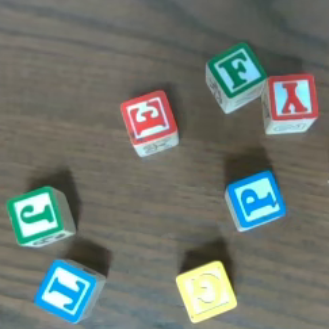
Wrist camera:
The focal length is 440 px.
1. Edge to edge, how wide is the blue-framed cube at (65, 290), in cm? Reply in plain English.
3.4 centimetres
2. Give me the range from the camera to the blue-framed cube at (65, 290). Report lengths in cm. Reply in plain English.
Its depth is about 26.7 centimetres.
